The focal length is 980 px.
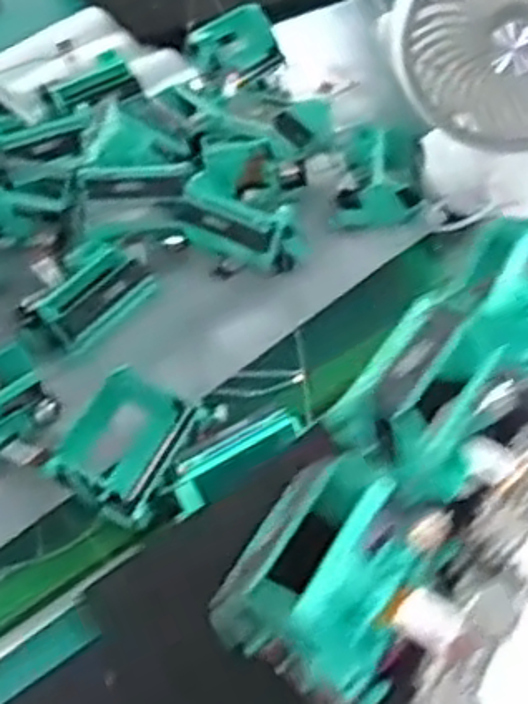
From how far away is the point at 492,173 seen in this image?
26.10 inches

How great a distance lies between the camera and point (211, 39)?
2.426 ft

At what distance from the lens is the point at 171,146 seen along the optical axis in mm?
675

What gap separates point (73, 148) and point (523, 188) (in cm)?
31.0

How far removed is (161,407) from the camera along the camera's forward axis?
54.4cm

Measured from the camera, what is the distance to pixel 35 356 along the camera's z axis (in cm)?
58.7

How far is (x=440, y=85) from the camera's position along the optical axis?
59.5cm

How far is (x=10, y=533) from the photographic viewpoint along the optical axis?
1.703 feet

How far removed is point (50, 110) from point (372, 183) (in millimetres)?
271

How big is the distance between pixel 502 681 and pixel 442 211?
1.267 feet

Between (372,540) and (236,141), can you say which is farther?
(236,141)

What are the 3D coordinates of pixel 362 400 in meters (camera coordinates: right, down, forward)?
(0.037, 0.018, 0.366)

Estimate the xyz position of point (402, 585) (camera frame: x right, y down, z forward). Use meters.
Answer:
(0.049, 0.081, 0.350)

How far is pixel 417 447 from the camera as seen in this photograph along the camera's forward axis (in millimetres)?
362

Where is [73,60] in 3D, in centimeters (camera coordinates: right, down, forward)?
(-14.9, -22.9, 75.8)

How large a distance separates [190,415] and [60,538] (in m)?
0.089

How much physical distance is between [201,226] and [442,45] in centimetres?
18.5

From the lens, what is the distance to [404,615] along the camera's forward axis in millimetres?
345

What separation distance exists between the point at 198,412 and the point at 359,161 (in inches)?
9.10
